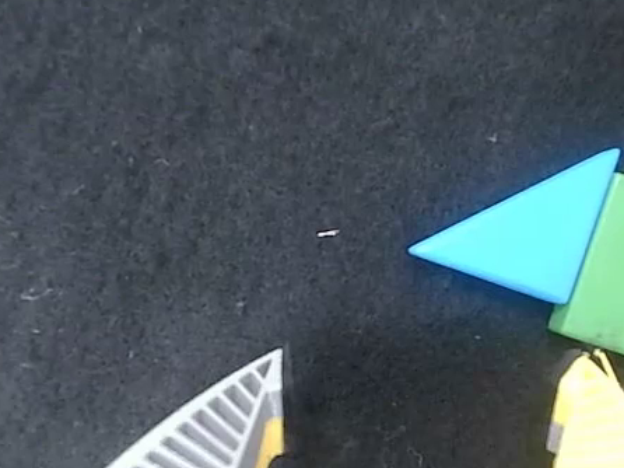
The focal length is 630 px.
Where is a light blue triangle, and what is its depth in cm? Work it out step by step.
Location: (528, 233)
Endpoints: (511, 197), (563, 302)
Size in pixels = √((563 - 511)² + (302 - 197)²) = 117 px
Real size ≈ 2.4 cm
Depth = focal length × real size / size in pixels = 630 × 2.4 / 117 = 12.9 cm
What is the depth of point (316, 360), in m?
0.136
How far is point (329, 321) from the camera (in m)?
0.136
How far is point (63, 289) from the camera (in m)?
0.132
